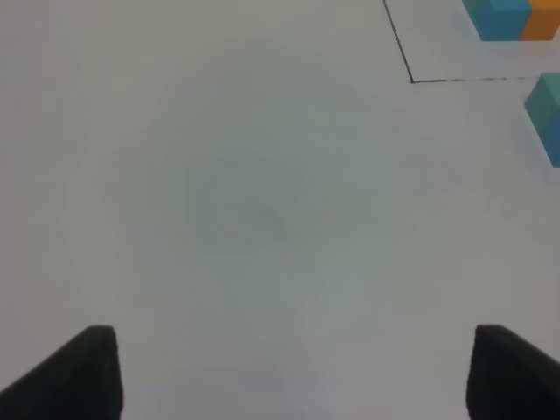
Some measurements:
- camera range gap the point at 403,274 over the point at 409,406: 54 mm
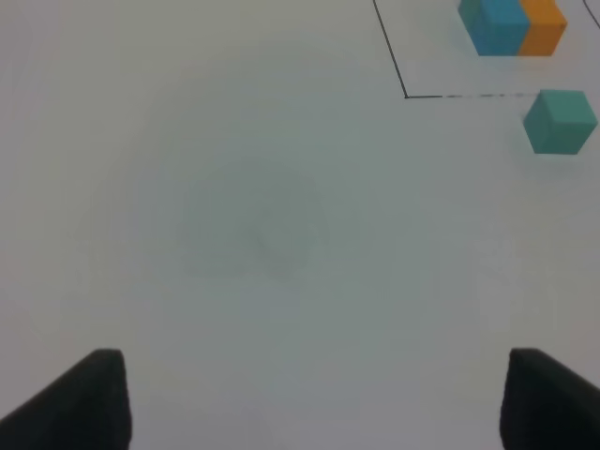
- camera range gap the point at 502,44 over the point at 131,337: 198 mm
